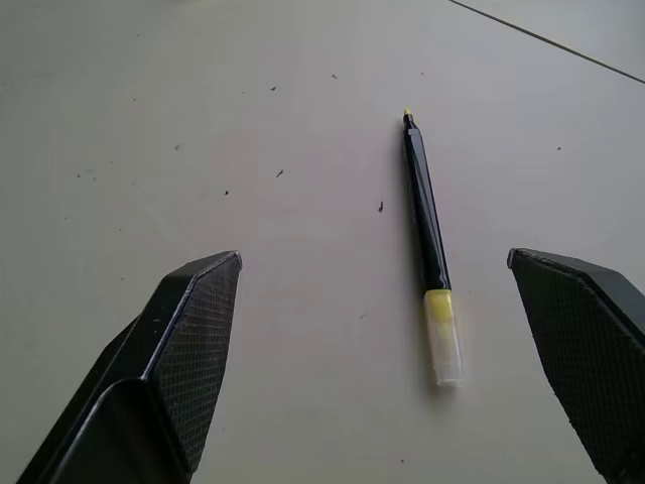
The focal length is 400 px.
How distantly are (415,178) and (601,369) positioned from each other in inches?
5.37

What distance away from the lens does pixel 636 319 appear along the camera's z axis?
6.2 centimetres

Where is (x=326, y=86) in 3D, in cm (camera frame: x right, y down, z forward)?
(0.5, -9.3, 23.8)

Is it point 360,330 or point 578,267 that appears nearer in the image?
point 578,267

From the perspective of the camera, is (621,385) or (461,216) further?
(461,216)

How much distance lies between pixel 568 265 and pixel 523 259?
0.017 m

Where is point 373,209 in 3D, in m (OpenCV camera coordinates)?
(0.027, -0.016, 0.193)

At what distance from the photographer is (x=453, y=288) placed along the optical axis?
169mm

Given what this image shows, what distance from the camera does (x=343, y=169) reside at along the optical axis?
0.205 metres

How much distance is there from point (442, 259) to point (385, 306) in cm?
3.2

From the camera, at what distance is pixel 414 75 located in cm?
23.7

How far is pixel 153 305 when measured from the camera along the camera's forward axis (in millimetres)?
70

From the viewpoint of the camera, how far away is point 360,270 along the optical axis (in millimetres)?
177

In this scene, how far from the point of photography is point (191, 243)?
0.630 feet

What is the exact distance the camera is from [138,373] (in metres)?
0.057

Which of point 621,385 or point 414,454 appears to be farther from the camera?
point 414,454

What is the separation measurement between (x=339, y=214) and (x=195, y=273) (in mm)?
121

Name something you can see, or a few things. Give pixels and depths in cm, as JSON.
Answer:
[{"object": "marker", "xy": [428, 243], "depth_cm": 17.6}]
